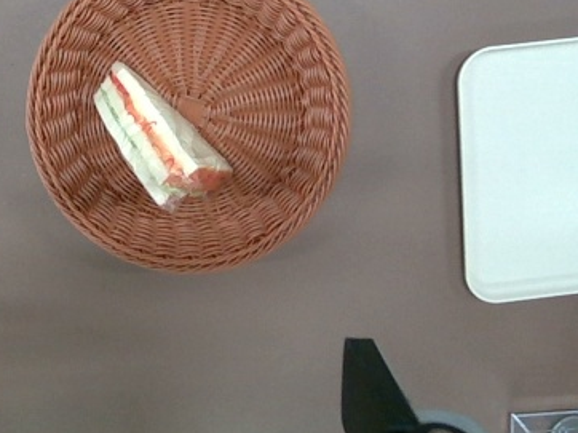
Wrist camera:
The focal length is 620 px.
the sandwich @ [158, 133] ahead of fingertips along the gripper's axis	36.2 cm
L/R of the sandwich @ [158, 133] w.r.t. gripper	Left
